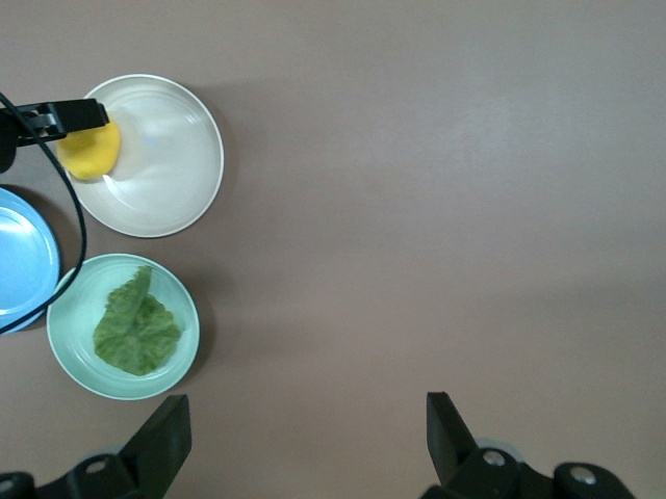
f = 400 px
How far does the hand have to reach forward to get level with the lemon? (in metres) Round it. 0.30m
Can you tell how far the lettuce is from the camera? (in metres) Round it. 0.53m
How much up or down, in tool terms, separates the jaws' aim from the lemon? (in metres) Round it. 0.14m up
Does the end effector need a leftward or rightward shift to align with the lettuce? Left
